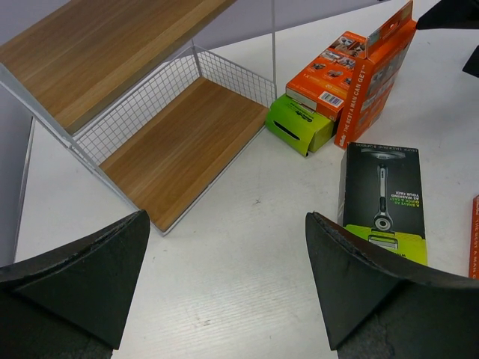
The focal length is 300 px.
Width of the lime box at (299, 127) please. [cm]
6.4 centimeters
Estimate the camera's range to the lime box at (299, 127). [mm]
465 millimeters
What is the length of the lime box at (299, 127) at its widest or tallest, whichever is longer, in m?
0.110 meters
